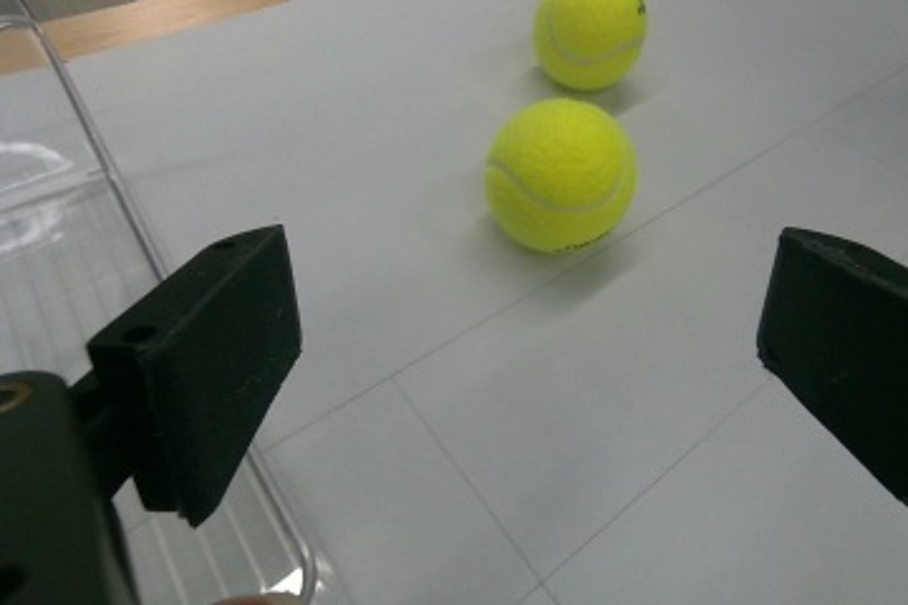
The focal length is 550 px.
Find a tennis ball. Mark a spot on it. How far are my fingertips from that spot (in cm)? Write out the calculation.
Where the fingertips would meet: pixel (518, 279), depth ≈ 10.8 cm
Tennis ball: pixel (558, 182), depth ≈ 21.3 cm
Forward = object depth - fingertip depth = 21.3 - 10.8 = 10.5 cm
Right of the fingertips ≈ 2.0 cm
Down from the fingertips ≈ -4.2 cm
Distance = √(forward² + right² + down²) = √(10.5² + 2.0² + (-4.2)²) = 11.5 cm
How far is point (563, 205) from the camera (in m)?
0.216
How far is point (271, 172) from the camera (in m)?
0.278
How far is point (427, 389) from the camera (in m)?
0.212
